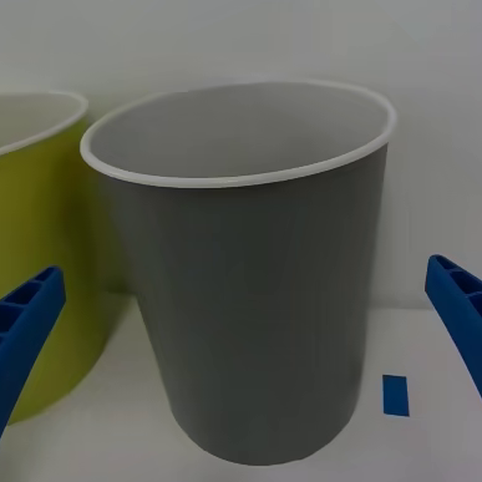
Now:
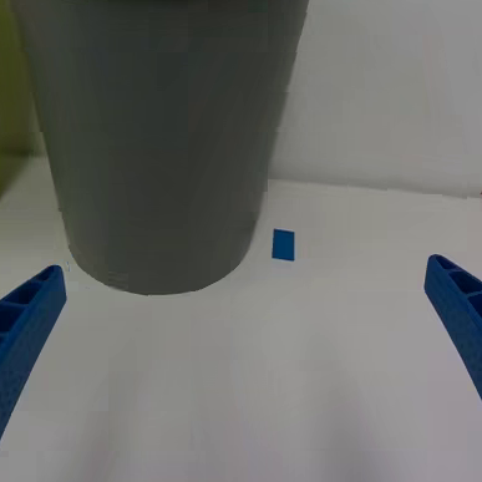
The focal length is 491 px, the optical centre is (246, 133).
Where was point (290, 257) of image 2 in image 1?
[404, 412]
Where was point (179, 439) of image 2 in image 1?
out of view
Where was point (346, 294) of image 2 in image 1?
[477, 463]
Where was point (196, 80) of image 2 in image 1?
[279, 258]
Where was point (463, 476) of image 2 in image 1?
out of view
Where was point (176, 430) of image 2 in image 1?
out of view
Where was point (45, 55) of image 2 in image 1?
[135, 240]
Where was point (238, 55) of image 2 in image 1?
[320, 229]
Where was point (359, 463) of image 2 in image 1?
out of view
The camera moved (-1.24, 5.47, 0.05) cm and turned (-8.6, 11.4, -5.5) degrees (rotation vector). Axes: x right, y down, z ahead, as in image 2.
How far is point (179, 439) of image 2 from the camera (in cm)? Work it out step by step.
Same point in image 1: out of view, so can't triangulate
Estimated depth: about 26.9 cm
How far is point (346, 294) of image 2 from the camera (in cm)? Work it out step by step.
Same point in image 1: (477, 463)
Lens distortion: too large to triangulate
Estimated depth: about 37.7 cm
